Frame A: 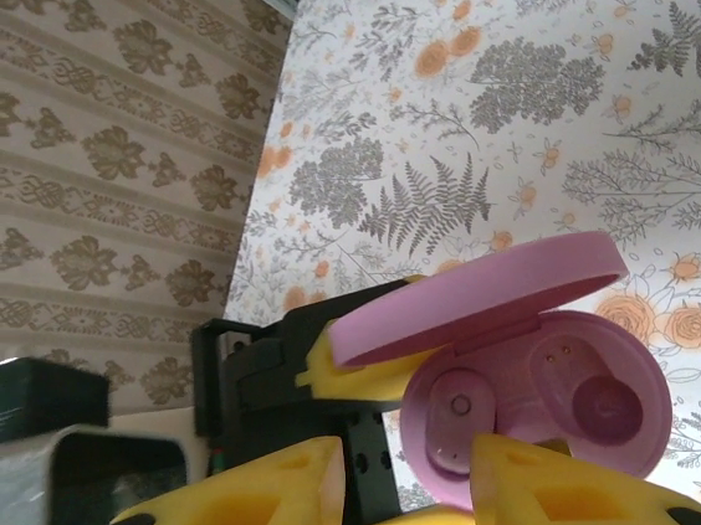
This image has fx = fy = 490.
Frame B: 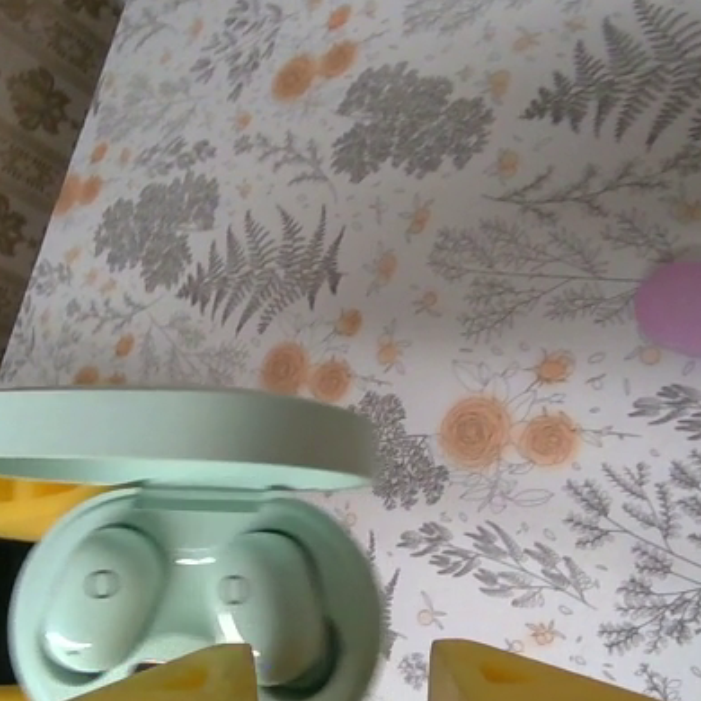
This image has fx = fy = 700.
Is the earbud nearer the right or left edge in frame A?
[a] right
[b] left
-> [a]
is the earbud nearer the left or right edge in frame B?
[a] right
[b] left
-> [b]
